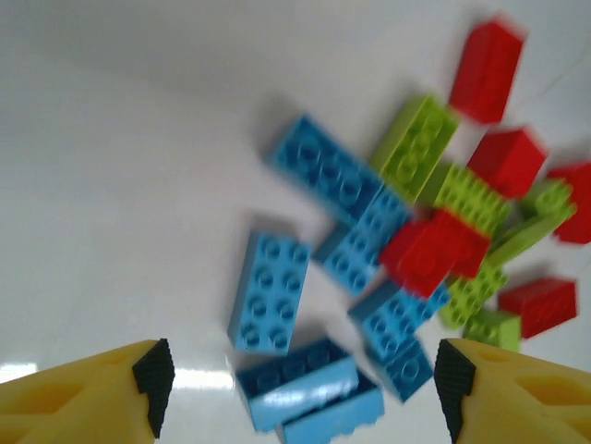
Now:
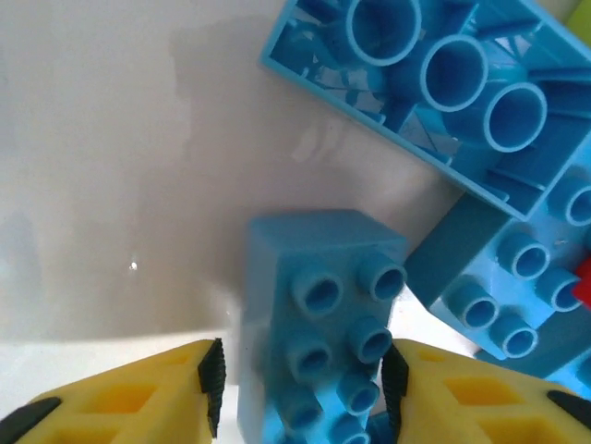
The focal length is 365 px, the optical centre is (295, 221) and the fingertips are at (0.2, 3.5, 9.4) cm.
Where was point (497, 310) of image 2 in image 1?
[349, 267]
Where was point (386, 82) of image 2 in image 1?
[309, 172]
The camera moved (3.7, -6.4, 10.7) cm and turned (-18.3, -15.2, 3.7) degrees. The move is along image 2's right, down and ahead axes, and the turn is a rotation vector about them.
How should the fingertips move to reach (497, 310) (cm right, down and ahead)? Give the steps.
Match in image 1: (349, 267)
Lens distortion: small
Corrected for the turn = (349, 267) rotated by (18.3, 15.2, -3.7) degrees = (456, 140)
Parallax in y = 140 - 310 = -170 px
Pixels from centre = 140 - 221 = -81 px
Depth = (focal length * move down - pixels from centre * move ahead) / parallax = (365 * (-6.4) - (-81) * 10.7) / (-170) = (-2336 - (-866.7)) / (-170) = -1469.3 / (-170) = 8.6 cm
Right of the camera = (x - centre x) * depth / focal length = (497 - 295) * 8.6 / 365 = 4.8 cm
Down from the camera = (y - centre y) * depth / focal length = (310 - 221) * 8.6 / 365 = 2.1 cm
Offset = (right, down, depth) - fingertips = (4.8, 2.1, 8.6) - (0.2, 3.5, 9.4) = (4.6, -1.4, -0.8) cm
Between the fingers? maybe
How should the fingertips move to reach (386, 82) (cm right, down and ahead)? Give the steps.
Match in image 1: (309, 172)
Lens distortion: small
Corrected for the turn = (309, 172) rotated by (18.3, 15.2, -3.7) degrees = (409, 32)
Parallax in y = 32 - 82 = -50 px
Pixels from centre = 32 - 221 = -189 px
Depth = (focal length * move down - pixels from centre * move ahead) / parallax = (365 * (-6.4) - (-189) * 10.7) / (-50) = (-2336 - (-2022.3)) / (-50) = -313.7 / (-50) = 6.3 cm
Right of the camera = (x - centre x) * depth / focal length = (386 - 295) * 6.3 / 365 = 1.6 cm
Down from the camera = (y - centre y) * depth / focal length = (82 - 221) * 6.3 / 365 = -2.4 cm
Offset = (right, down, depth) - fingertips = (1.6, -2.4, 6.3) - (0.2, 3.5, 9.4) = (1.4, -5.9, -3.1) cm
Between the fingers? no
